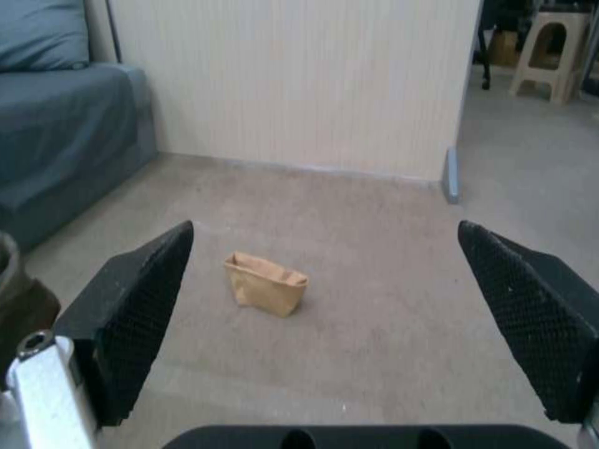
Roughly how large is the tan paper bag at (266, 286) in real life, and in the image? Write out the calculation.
Real size ≈ 17.6 cm
Edges: (228, 275), (301, 296)
Size in pixels = √((301 − 228)² + (296 − 275)²) = 76 px
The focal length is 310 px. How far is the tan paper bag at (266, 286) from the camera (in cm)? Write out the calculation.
Depth = focal length × real size / size in pixels = 310 × 17.6 / 76 = 71.8 cm
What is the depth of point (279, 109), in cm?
120.8
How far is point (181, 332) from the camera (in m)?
0.630
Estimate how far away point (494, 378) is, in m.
0.579
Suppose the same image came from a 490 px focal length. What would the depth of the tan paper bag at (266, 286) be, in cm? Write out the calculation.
Depth = focal length × real size / size in pixels = 490 × 17.6 / 76 = 113.5 cm
